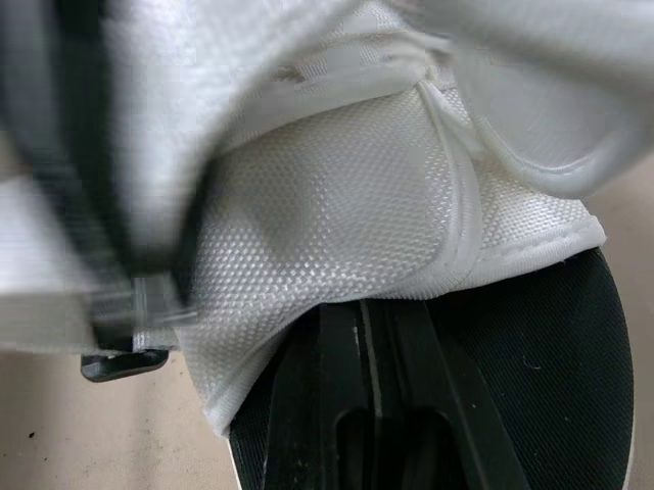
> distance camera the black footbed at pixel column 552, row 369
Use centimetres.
8.8 centimetres
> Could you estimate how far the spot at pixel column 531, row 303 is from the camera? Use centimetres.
9.2 centimetres
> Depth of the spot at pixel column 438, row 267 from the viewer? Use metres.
0.070 metres
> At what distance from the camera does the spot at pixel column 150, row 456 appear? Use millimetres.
108 millimetres
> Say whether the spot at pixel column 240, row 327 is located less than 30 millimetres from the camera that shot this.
nope
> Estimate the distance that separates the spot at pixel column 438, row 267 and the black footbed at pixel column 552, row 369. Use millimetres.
42 millimetres
